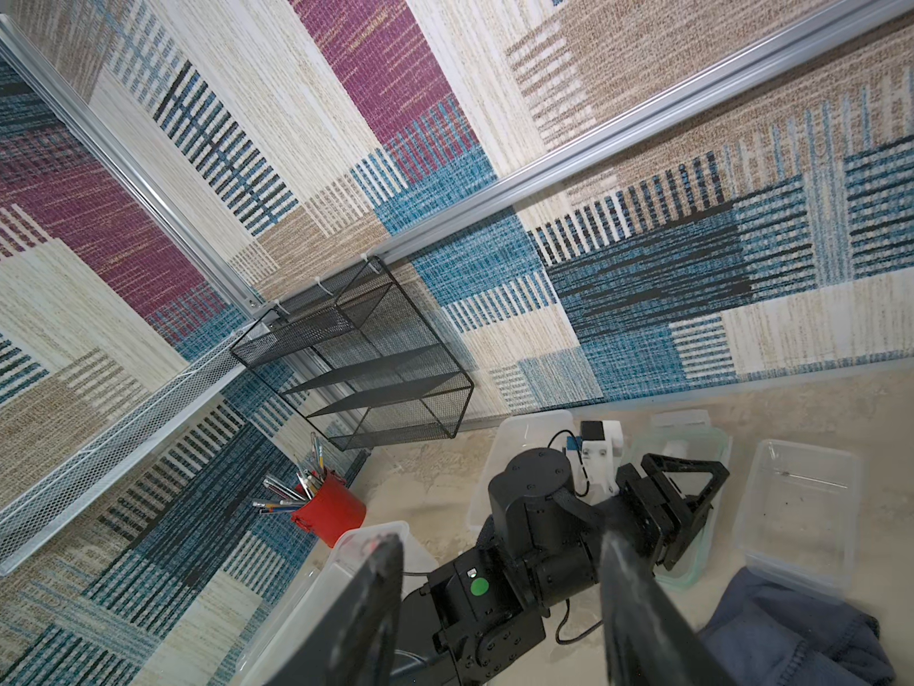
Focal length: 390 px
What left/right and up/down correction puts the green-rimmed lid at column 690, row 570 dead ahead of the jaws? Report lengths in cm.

About 20.5 centimeters to the right and 31.4 centimeters down.

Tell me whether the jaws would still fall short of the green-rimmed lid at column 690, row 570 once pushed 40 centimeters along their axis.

no

